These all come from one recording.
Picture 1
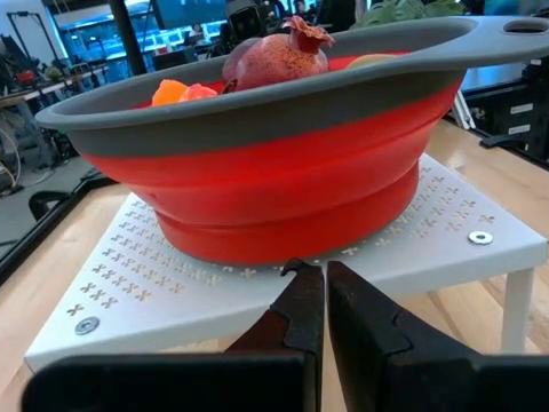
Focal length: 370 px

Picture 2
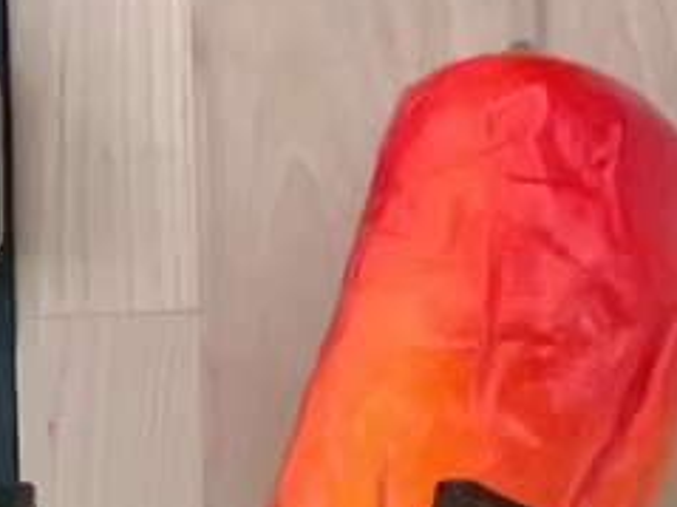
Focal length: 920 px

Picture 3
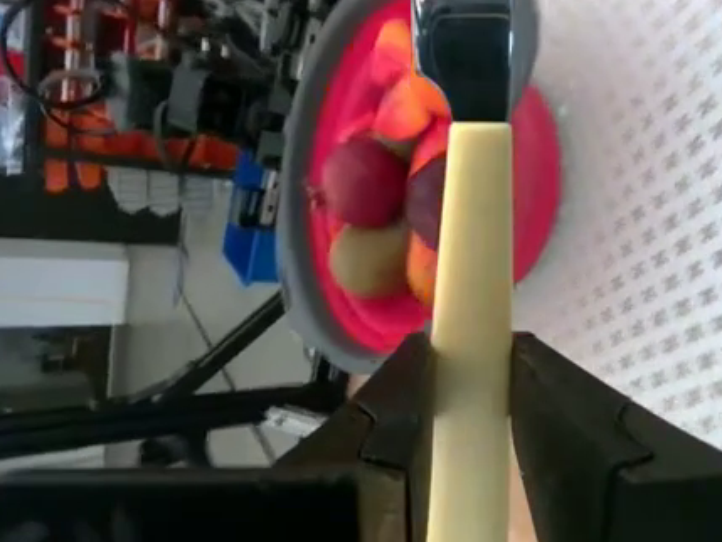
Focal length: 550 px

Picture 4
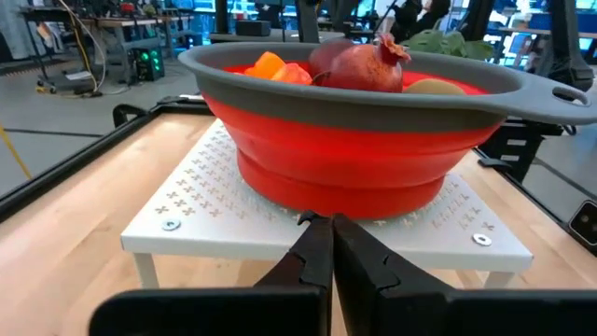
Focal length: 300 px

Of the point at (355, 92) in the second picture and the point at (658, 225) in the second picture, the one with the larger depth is the point at (355, 92) in the second picture.
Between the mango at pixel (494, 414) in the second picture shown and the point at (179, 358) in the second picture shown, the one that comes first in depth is the mango at pixel (494, 414) in the second picture shown.
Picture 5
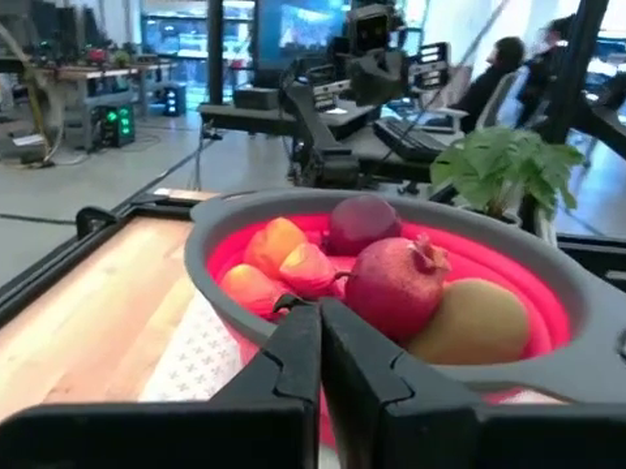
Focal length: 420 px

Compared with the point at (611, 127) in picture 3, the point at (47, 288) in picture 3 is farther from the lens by 4.564 meters.
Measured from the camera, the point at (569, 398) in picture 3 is 0.072 meters away.
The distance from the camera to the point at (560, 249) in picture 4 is 0.374 meters.
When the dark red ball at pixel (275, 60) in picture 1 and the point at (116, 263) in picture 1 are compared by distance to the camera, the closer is the dark red ball at pixel (275, 60) in picture 1.
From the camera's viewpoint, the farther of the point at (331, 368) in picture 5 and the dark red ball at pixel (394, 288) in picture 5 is the dark red ball at pixel (394, 288) in picture 5.
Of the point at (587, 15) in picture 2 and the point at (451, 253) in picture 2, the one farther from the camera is the point at (587, 15) in picture 2.
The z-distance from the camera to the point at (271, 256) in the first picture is 0.157 meters.
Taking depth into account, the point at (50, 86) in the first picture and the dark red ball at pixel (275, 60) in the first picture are 6.068 meters apart.
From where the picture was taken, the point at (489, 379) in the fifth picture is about 0.138 meters away.
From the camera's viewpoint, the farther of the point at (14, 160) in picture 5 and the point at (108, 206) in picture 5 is the point at (14, 160) in picture 5.
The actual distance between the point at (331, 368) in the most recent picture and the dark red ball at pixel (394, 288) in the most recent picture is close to 0.114 meters.
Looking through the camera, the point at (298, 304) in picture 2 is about 0.187 meters away.
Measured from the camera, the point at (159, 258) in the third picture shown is 4.852 meters away.
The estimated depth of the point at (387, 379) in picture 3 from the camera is 0.082 meters.
